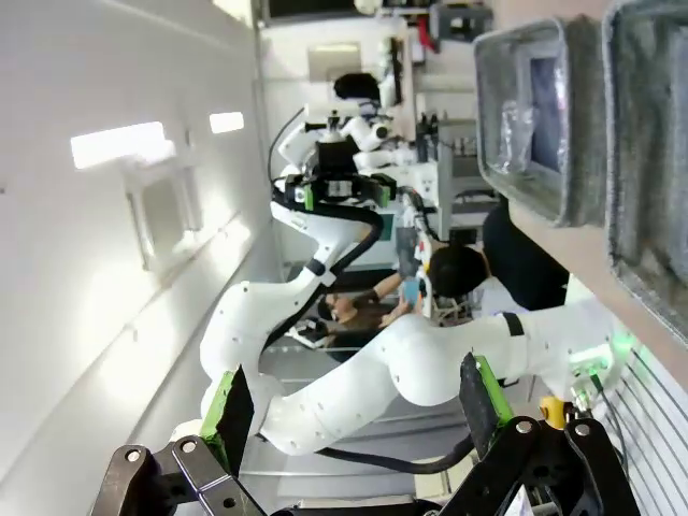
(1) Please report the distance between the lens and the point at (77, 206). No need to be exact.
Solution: It's roughly 2.0 m from the lens.
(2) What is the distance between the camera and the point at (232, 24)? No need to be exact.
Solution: It's about 4.0 m away.
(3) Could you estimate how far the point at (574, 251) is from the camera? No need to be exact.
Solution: Somewhere near 0.4 m.
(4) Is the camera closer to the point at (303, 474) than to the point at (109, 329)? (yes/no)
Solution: No
